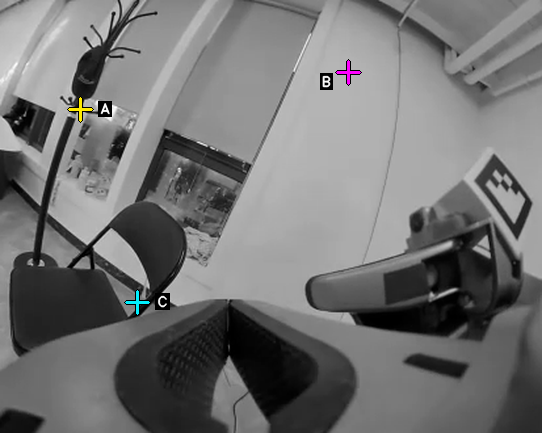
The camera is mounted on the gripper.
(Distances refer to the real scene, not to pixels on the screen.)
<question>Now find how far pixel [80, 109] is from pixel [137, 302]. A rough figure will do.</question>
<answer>70 inches</answer>
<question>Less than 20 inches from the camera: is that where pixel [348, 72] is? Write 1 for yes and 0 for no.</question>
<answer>0</answer>
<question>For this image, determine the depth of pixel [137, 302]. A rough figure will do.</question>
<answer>44 inches</answer>
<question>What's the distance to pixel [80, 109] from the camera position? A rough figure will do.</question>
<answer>44 inches</answer>
